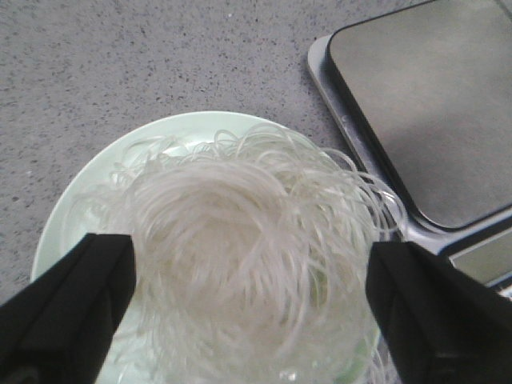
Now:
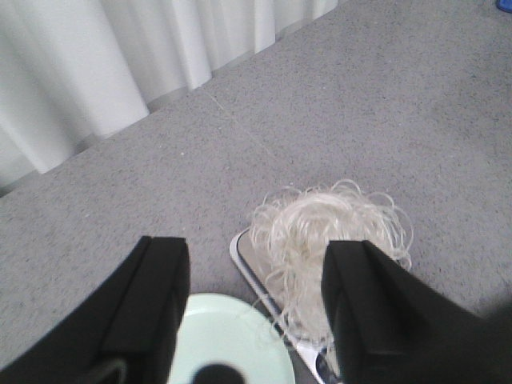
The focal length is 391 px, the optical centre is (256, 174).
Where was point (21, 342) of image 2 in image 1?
out of view
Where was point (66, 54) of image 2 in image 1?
out of view
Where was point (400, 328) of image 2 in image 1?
on the gripper
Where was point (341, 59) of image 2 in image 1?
out of view
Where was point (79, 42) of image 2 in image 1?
out of view
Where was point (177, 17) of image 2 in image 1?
out of view
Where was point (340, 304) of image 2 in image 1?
on the gripper
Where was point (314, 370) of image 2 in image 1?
hidden
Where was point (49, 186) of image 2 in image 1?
out of view
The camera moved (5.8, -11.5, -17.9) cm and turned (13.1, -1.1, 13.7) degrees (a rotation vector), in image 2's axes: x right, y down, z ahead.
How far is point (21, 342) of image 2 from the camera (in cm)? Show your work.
Same point in image 1: out of view, so can't triangulate
Depth ~ 43.0 cm
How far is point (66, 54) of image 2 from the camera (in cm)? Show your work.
Same point in image 1: out of view, so can't triangulate
Depth ~ 49.3 cm
